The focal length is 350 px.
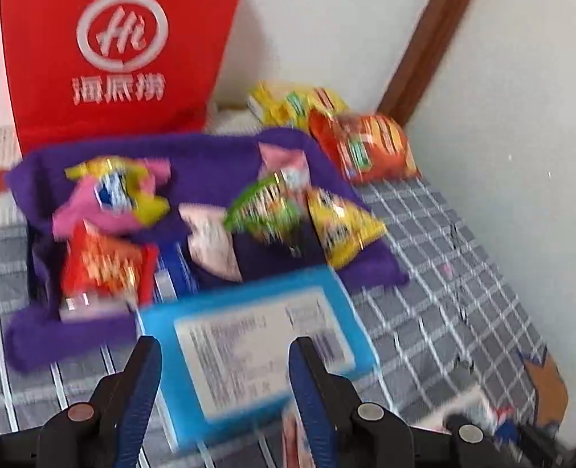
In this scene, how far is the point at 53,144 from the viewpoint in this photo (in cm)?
30.6

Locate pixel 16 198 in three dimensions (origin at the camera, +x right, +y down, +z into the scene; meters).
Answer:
(-0.233, -0.036, 0.237)

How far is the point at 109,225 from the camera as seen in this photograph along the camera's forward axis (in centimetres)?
25.0

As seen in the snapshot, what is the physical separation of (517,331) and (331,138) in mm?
379

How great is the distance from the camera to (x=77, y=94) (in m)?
0.28

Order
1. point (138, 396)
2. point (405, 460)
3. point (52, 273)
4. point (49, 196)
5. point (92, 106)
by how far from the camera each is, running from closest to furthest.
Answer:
point (405, 460) → point (138, 396) → point (52, 273) → point (49, 196) → point (92, 106)

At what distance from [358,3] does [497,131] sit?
34.0 cm

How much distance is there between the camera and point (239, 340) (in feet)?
0.69

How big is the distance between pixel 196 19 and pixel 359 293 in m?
0.32

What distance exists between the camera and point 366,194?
1.539 feet

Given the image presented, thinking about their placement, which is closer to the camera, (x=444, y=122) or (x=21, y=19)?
(x=21, y=19)

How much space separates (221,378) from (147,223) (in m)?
0.15

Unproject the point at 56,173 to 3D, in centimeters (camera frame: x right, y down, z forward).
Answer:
(-22.5, -6.5, 28.7)

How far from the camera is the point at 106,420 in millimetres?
65

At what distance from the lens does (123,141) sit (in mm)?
325

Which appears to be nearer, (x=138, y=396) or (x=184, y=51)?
(x=138, y=396)

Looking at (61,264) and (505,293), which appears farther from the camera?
(505,293)

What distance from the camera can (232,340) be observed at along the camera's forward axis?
0.21m

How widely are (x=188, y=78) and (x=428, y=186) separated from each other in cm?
42.5

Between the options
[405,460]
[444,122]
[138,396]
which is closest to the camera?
[405,460]

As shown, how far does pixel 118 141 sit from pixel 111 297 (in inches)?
7.01

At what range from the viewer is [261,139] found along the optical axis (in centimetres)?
41.6

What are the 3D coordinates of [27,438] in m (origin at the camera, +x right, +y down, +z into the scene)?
(-0.058, 0.047, 0.053)
